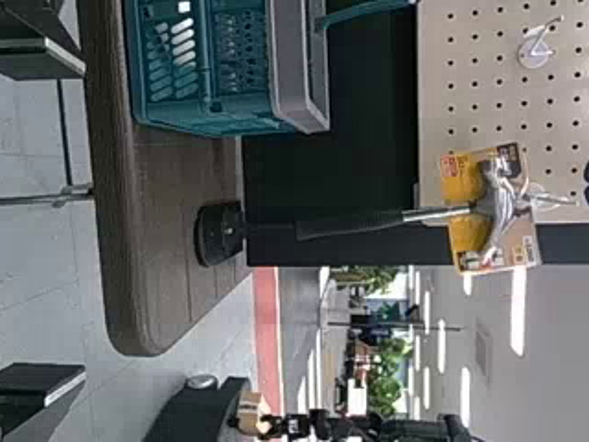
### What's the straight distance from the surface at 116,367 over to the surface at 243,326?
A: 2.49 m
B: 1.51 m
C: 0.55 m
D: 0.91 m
B

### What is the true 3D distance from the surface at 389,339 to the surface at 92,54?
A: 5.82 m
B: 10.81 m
A

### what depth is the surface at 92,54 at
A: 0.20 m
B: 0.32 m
B

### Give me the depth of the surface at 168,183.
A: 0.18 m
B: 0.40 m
B

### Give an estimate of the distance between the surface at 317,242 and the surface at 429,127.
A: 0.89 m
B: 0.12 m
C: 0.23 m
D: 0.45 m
C

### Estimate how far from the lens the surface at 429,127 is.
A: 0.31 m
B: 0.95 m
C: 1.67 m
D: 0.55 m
D

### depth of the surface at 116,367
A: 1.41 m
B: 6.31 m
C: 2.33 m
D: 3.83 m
A

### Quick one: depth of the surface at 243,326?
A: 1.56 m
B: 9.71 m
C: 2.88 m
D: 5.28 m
C

